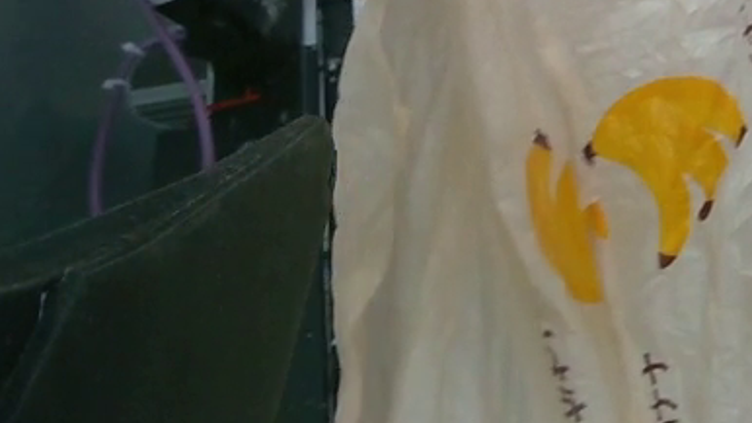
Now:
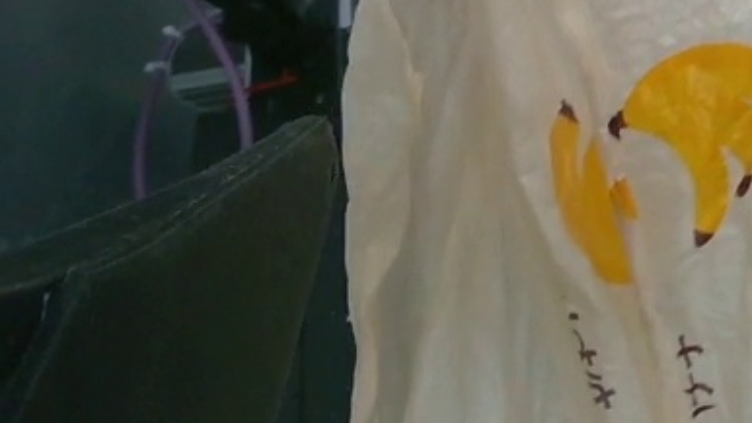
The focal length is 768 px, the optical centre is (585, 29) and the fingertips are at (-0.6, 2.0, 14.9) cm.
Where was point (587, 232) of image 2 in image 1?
[560, 253]
